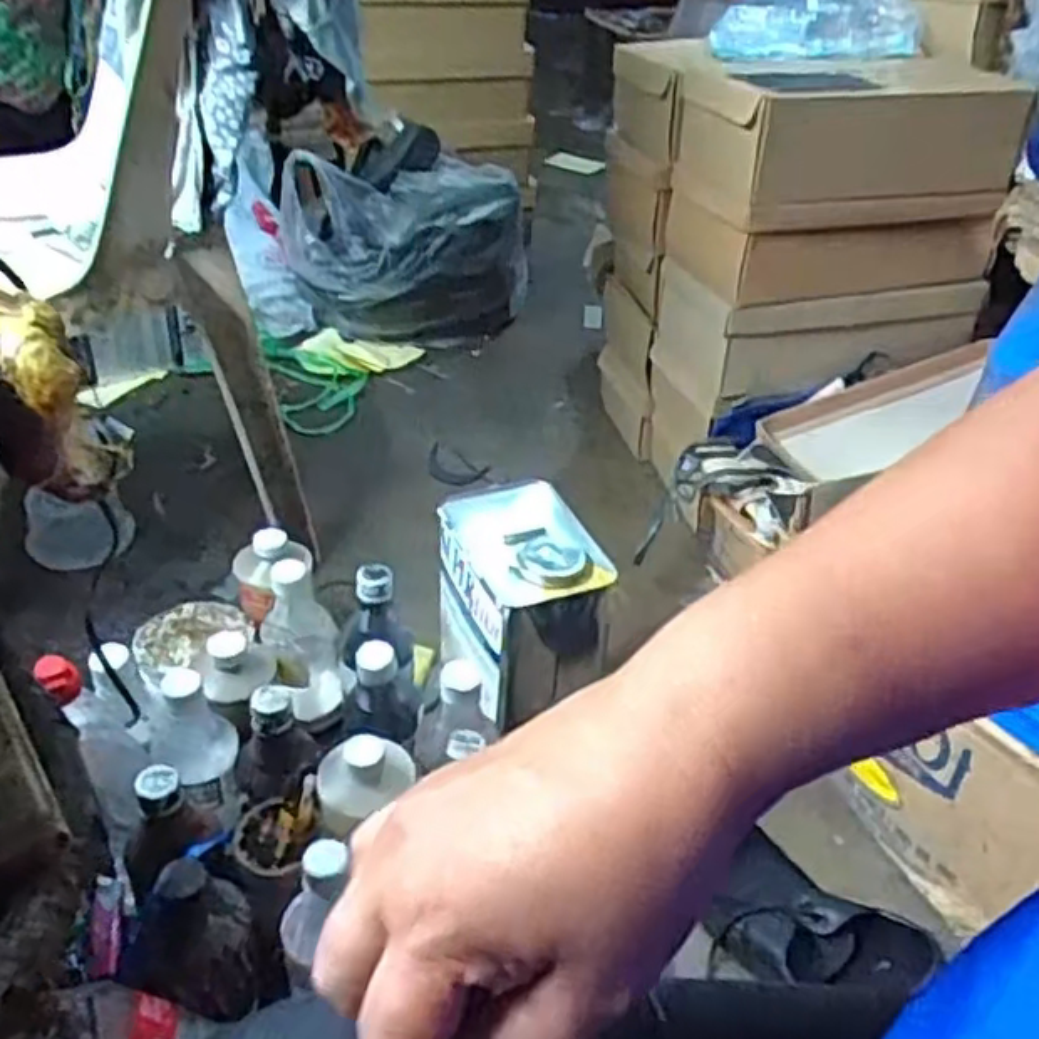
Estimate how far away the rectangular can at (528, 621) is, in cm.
87.2
